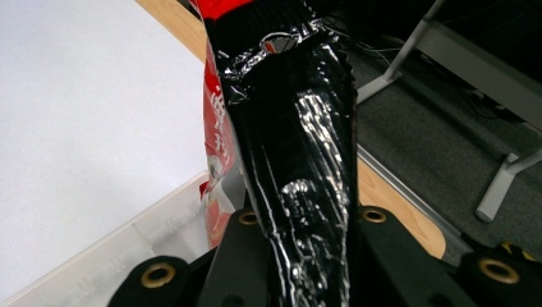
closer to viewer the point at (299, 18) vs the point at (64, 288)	The point at (299, 18)
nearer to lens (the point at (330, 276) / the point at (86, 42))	The point at (330, 276)
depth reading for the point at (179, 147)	0.31m
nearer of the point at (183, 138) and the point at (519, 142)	The point at (183, 138)
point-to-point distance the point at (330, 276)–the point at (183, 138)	0.29m
